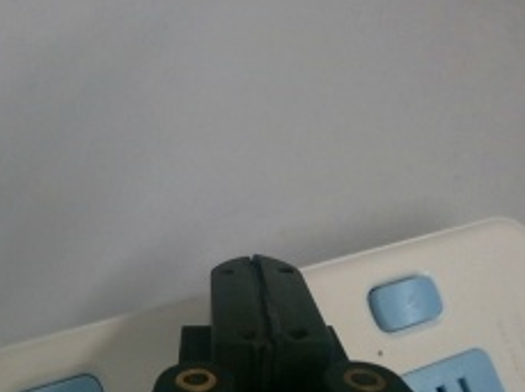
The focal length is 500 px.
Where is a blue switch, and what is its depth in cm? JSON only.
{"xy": [404, 301], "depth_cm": 12.5}
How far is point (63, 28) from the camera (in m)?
0.161
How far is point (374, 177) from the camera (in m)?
0.170
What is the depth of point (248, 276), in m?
0.096
